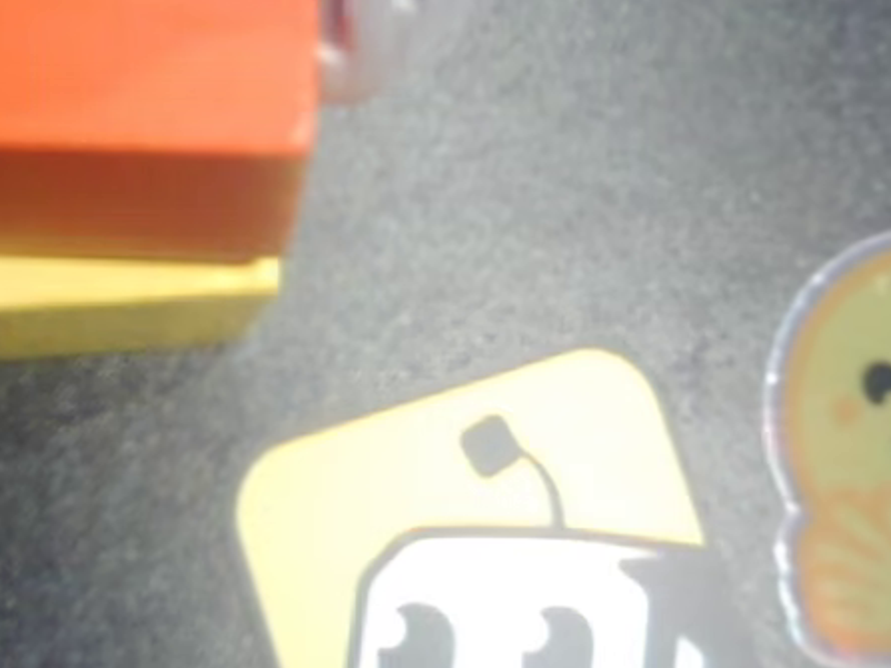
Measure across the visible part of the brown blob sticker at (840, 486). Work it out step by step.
Actual size ≈ 3.8 cm
Opposite edges: (840, 255), (840, 667)
Size in the image = 667 − 255 = 412 px
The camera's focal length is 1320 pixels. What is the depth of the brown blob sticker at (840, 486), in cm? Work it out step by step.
Depth = focal length × actual size ÷ size in the image = 1320 × 3.8 ÷ 412 = 12.2 cm
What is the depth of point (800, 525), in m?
0.114
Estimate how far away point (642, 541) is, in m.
0.113
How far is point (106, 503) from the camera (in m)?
0.107
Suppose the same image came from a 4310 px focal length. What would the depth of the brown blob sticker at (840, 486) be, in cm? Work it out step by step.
Depth = focal length × actual size ÷ size in the image = 4310 × 3.8 ÷ 412 = 39.8 cm
